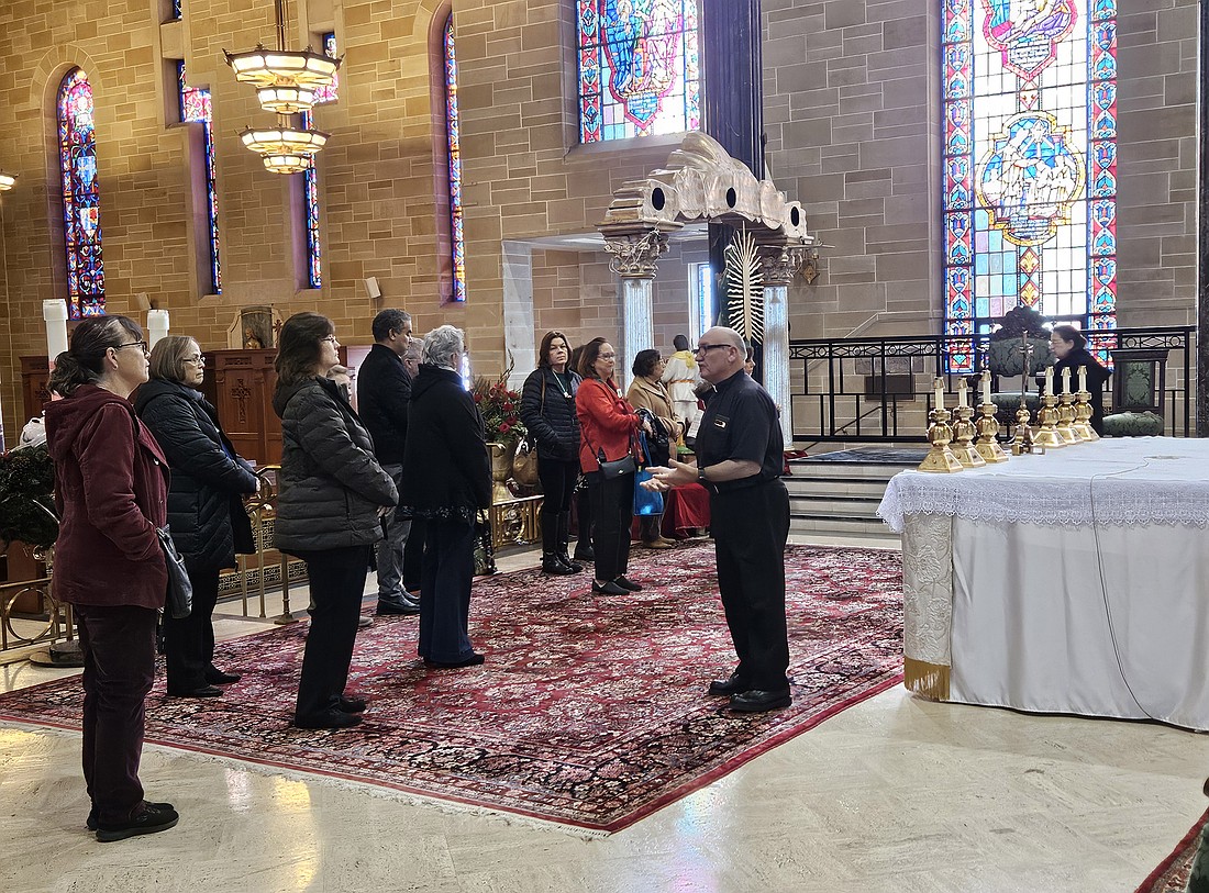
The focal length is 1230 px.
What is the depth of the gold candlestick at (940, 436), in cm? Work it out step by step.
Edges: (940, 408), (940, 472)
Real size ~ 24.6 cm
Size in the image = 472 - 408 = 64 px
Distance from the camera = focal length * real size / size in the image = 1230 * 24.6 / 64 = 472.8 cm
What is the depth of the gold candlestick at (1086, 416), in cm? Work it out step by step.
Edges: (1078, 391), (1090, 440)
Real size ~ 25.5 cm
Size in the image = sqrt((1090 - 1078)**2 + (440 - 391)**2) = 50 px
Distance from the camera = focal length * real size / size in the image = 1230 * 25.5 / 50 = 627.3 cm
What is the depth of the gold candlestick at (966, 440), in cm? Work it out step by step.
Edges: (958, 406), (973, 467)
Real size ~ 24.6 cm
Size in the image = sqrt((973 - 958)**2 + (467 - 406)**2) = 63 px
Distance from the camera = focal length * real size / size in the image = 1230 * 24.6 / 63 = 480.3 cm
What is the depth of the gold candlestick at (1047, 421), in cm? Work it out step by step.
Edges: (1045, 392), (1057, 448)
Real size ~ 26.3 cm
Size in the image = sqrt((1057 - 1045)**2 + (448 - 392)**2) = 57 px
Distance from the camera = focal length * real size / size in the image = 1230 * 26.3 / 57 = 567.5 cm
